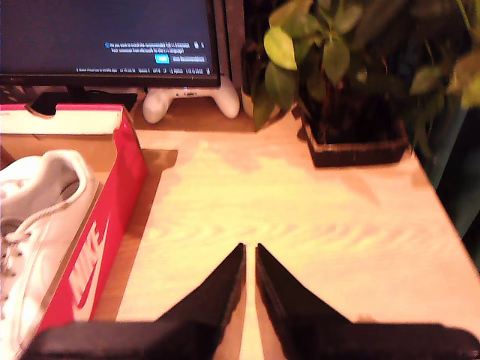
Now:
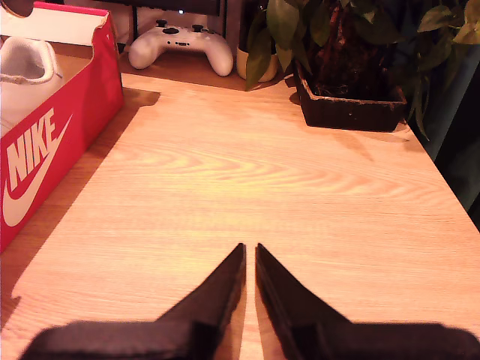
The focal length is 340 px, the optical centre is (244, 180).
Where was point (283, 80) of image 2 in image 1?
[290, 112]
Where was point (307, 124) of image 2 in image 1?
[315, 166]
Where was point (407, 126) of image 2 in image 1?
[413, 153]
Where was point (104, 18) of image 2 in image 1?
[120, 113]
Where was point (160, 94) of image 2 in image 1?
[177, 151]
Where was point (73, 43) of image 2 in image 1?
[95, 133]
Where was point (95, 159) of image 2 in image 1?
[134, 241]
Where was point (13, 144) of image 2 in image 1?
[72, 270]
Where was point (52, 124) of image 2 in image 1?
[96, 232]
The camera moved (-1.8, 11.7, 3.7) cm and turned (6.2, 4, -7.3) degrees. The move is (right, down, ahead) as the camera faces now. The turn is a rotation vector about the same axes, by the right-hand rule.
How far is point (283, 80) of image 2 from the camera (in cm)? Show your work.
Same point in image 1: (290, 112)
Lens distortion: small
Corrected for the turn = (290, 112) rotated by (-6.2, -4, 7.3) degrees = (271, 155)
Shift in y = 155 − 80 = 75 px
Pixels from centre = 155 − 180 = -25 px
Depth = (focal length × move down − pixels from centre × move ahead) / shift = (340 × 11.7 − (-25) × 3.7) / 75 = (3978 − (-92.5)) / 75 = 4070.5 / 75 = 54.3 cm
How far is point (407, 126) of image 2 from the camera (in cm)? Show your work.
Same point in image 1: (413, 153)
Lens distortion: small
Corrected for the turn = (413, 153) rotated by (-6.2, -4, 7.3) degrees = (384, 210)
Shift in y = 210 − 126 = 84 px
Pixels from centre = 210 − 180 = 30 px
Depth = (focal length × move down − pixels from centre × move ahead) / shift = (340 × 11.7 − 30 × 3.7) / 84 = (3978 − 111) / 84 = 3867 / 84 = 46.0 cm
